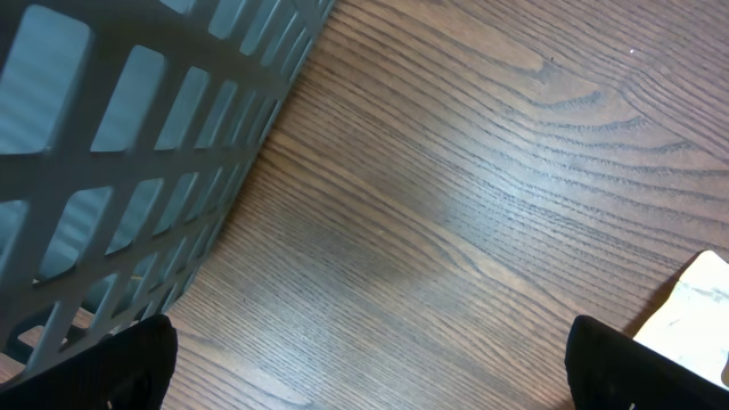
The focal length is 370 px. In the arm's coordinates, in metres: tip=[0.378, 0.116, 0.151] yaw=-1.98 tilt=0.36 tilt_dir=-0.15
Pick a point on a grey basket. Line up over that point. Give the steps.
Grey basket: pixel (107, 160)
Going straight down, the gripper lands at: (386, 230)
Offset right in the image ≈ -0.063 m
Offset up in the image ≈ 0.045 m
Image right, in the arm's axes = (cos(yaw), sin(yaw)) = (cos(-1.98), sin(-1.98)) = (-0.398, -0.917)
Image up, in the arm's axes = (-sin(yaw), cos(yaw)) = (0.917, -0.398)
Move = offset right · image right + offset up · image up = -0.063 · (-0.398, -0.917) + 0.045 · (0.917, -0.398) = (0.066, 0.040) m
Goal = tip + move = (0.378, 0.116) + (0.066, 0.040) = (0.444, 0.156) m
Length of the move = √(0.066² + 0.040²) = 0.077 m
Lined up before the move (within 0.02 m)? 0.077 ≥ 0.02, so no
